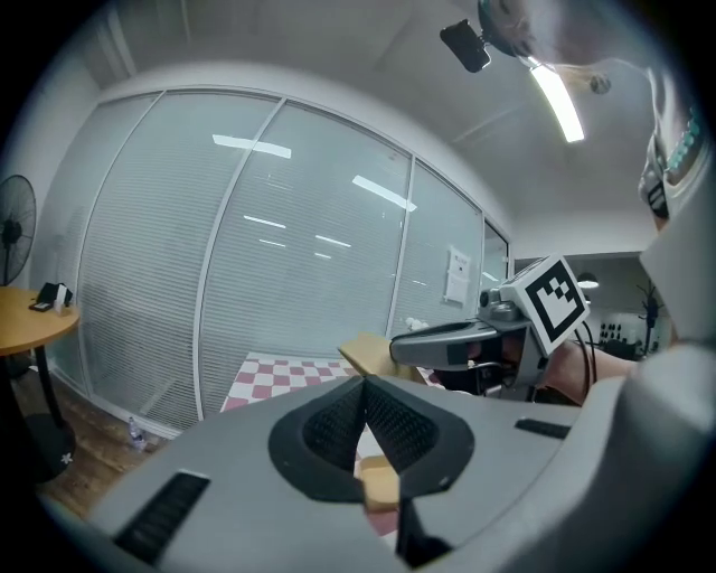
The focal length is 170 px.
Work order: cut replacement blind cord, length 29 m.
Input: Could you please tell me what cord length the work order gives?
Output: 29 m, as stated.
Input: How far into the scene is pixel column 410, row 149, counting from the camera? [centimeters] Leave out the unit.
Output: 111.6
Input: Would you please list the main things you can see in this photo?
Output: I can see gripper jaws, another hand-held device with a black and white marker, a checked tablecloth, glass partitions with blinds, a fan, a wooden-topped table, a clear bottle and ceiling lights.
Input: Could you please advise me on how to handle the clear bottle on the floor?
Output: Grip it gently around the middle and keep it upright.
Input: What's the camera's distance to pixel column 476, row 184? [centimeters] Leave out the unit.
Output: 154.3
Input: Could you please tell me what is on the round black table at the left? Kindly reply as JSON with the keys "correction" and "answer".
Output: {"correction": "The table at the left has a yellowish wooden top, not a black one.", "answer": "A small black and white item is on it."}
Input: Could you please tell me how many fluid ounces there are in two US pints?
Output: Two US pints are 32 US fluid ounces, as each pint holds 16.
